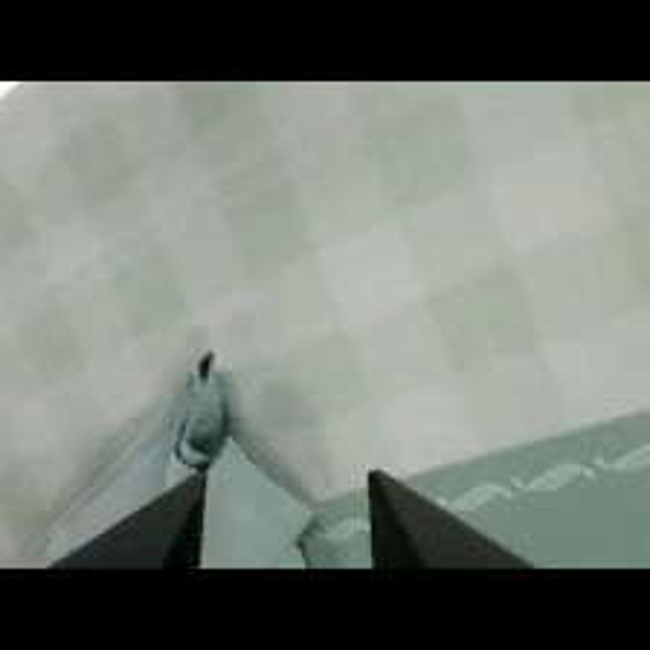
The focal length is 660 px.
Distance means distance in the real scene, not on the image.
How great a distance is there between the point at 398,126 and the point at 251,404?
0.519ft

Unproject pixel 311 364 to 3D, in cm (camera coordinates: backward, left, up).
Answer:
(-33.8, -1.5, -0.2)

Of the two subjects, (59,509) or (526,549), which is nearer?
(526,549)

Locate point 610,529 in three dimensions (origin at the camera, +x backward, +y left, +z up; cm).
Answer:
(-29.3, -14.4, -7.4)

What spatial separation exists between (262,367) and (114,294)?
0.101 m

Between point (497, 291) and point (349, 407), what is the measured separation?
9.1cm

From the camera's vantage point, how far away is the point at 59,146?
1.247 feet

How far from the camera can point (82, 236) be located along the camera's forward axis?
38.6 cm

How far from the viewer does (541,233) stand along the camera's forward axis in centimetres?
27.9

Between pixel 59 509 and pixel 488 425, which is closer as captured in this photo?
pixel 488 425

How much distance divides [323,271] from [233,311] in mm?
56

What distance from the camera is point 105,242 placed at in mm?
381

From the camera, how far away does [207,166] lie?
34.4 centimetres

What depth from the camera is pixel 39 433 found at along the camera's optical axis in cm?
43.1

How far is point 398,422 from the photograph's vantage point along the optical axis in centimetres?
32.3

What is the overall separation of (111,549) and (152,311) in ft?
0.819

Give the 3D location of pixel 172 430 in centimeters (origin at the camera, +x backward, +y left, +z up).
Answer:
(-38.4, 6.3, -4.0)

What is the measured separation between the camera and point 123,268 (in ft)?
1.243

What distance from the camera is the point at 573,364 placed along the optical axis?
0.282m

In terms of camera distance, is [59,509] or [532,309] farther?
[59,509]

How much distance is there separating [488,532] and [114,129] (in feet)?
0.937
